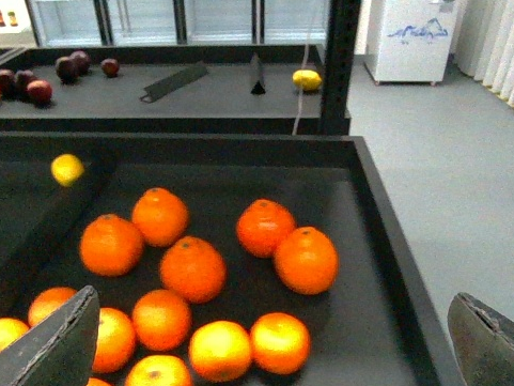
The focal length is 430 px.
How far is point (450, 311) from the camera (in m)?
0.100
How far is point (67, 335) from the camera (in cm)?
8.2
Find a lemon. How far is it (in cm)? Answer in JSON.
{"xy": [65, 167], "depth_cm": 90.0}
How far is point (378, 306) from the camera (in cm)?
63.1
